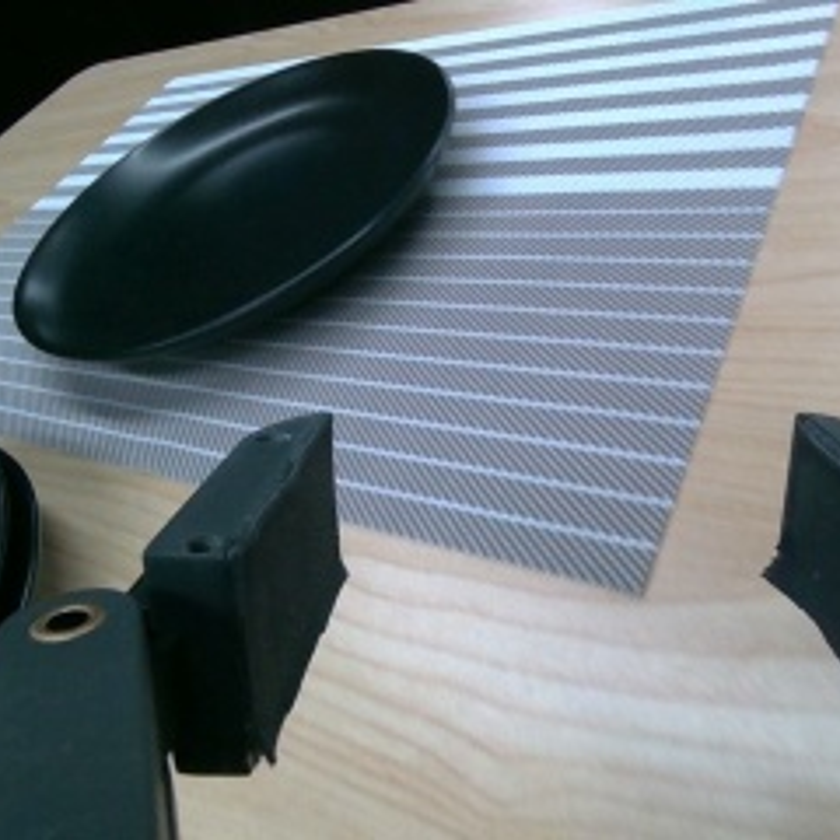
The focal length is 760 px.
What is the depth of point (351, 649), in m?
0.194
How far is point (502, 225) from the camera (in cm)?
29.0
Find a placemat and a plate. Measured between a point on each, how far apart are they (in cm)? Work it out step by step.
Placemat: pixel (509, 355), depth ≈ 24.3 cm
Plate: pixel (229, 218), depth ≈ 36.3 cm
Offset across the image ≈ 15.2 cm
Depth offset = 36.3 - 24.3 = 12.0 cm
Straight-line distance = sqrt(offset across the image^2 + depth offset^2) = sqrt(15.2^2 + 12.0^2) = 19.4 cm
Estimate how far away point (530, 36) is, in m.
0.393
